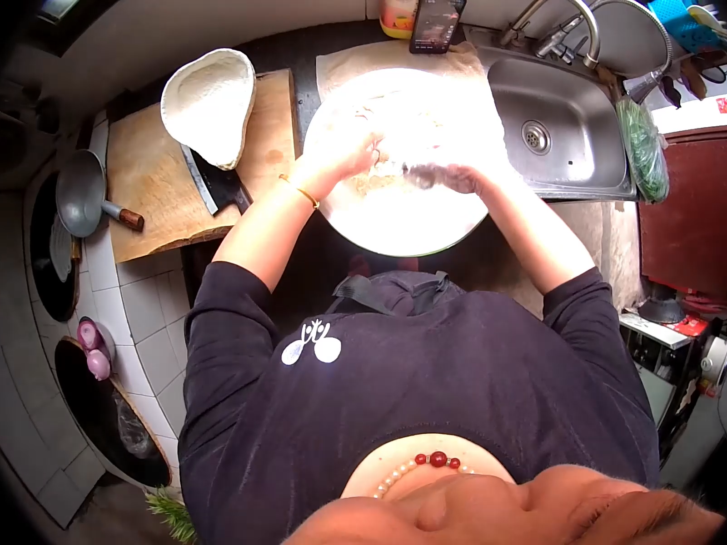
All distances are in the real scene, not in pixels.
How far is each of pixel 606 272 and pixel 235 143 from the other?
84.14 inches

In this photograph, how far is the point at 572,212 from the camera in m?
1.315

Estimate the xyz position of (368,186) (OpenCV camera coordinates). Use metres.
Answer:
(0.007, -0.148, 0.466)

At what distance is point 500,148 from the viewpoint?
0.449 metres

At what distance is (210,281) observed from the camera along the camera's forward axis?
0.254 m

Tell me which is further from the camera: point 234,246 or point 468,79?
point 468,79

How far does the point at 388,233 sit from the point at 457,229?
0.106 meters

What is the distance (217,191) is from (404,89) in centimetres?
35.4

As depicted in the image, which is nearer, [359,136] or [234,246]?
[234,246]

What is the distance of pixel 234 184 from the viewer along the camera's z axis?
0.413 meters

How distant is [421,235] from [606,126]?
2.484ft

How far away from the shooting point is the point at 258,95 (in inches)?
15.53

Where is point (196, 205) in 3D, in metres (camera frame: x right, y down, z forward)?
(-0.304, -0.119, 0.431)

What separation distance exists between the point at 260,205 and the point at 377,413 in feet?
0.769

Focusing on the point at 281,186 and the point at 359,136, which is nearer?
the point at 281,186

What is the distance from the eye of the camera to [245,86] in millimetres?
353

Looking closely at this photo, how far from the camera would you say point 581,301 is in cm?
24.5

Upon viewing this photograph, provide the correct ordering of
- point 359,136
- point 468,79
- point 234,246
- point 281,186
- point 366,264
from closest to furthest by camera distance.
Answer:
point 234,246 < point 281,186 < point 359,136 < point 468,79 < point 366,264

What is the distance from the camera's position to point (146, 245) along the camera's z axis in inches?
17.40

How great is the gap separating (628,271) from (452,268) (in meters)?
1.499

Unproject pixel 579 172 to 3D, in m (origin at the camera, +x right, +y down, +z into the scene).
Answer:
(0.648, -0.305, 0.621)

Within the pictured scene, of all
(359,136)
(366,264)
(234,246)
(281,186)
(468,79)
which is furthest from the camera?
(366,264)

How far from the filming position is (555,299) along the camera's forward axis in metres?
0.279
